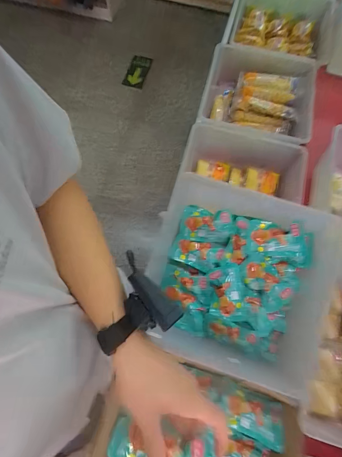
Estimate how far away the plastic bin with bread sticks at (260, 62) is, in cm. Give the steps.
Edge pixels: (206, 80), (314, 105)
True size ≈ 31.8 cm
Size in the image = sqrt((314 - 206)^2 + (105 - 80)^2) = 111 px
Focal length ≈ 280 px
Distance from the camera = focal length * true size / size in the image = 280 * 31.8 / 111 = 80.2 cm
